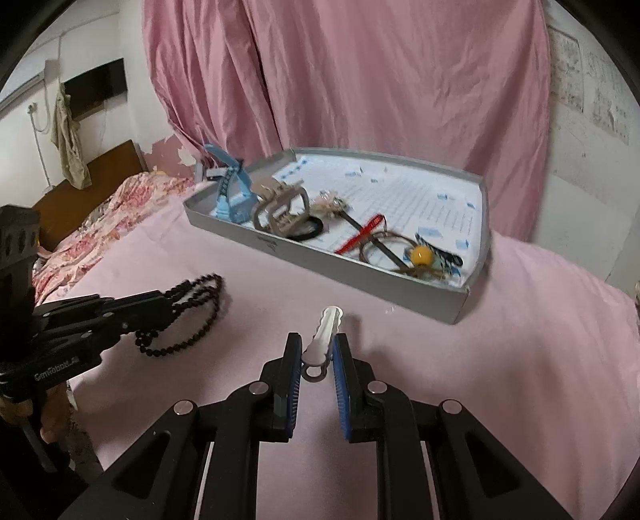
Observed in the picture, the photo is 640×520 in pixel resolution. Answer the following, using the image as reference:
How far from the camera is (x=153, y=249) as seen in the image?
11.19 inches

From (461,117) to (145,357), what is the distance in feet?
2.635

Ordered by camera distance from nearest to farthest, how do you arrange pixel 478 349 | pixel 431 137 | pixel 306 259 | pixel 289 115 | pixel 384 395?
pixel 384 395
pixel 478 349
pixel 306 259
pixel 431 137
pixel 289 115

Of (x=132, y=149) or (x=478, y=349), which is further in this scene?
(x=132, y=149)

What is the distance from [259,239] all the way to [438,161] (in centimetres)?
65.6

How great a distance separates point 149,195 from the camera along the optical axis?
135.1 cm

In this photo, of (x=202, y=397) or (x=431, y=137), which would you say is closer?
(x=202, y=397)

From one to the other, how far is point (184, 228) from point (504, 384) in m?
0.393

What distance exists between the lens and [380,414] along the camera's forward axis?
0.071 meters

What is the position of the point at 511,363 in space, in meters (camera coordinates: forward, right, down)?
(0.120, 0.132, 0.057)

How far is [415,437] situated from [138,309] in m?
0.169

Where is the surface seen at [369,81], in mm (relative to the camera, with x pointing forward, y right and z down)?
(565, 164, -612)

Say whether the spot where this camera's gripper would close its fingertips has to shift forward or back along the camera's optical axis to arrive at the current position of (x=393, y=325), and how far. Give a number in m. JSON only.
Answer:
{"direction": "forward", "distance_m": 0.033}

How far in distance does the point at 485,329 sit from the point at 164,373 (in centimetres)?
23.8

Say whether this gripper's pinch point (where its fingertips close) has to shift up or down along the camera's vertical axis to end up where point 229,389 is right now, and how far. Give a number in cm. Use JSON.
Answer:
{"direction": "down", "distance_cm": 3.4}

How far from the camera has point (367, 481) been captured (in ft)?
0.300

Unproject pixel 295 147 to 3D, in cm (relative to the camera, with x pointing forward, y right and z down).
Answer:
(78.0, -7.5, -46.7)

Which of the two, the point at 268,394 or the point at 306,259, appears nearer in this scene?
the point at 268,394

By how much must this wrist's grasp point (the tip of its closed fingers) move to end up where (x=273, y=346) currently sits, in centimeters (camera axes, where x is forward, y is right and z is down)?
(3.2, -3.0, 1.0)

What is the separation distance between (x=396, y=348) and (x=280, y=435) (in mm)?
105

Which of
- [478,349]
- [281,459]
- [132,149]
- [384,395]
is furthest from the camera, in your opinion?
[132,149]

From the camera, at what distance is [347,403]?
0.076 meters

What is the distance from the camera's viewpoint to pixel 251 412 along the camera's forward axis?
0.067 meters

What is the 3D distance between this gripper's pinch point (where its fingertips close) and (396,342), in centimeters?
5.7

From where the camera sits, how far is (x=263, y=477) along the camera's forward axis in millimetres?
98

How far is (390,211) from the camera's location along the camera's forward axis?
26.7 centimetres

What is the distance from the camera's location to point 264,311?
0.186 meters
